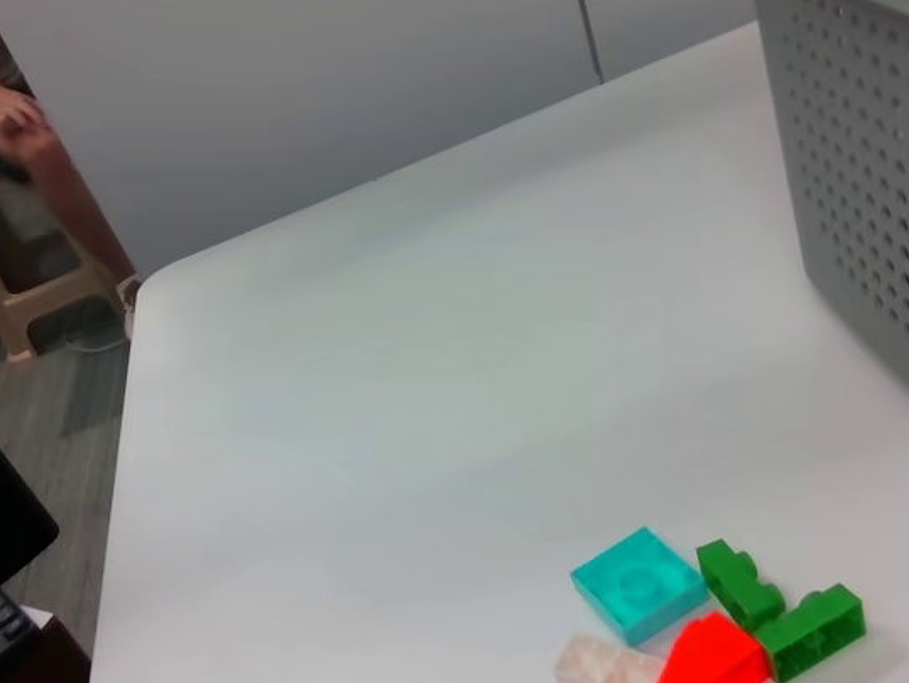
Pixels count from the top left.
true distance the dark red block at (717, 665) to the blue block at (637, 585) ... 4cm
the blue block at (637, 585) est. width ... 3cm
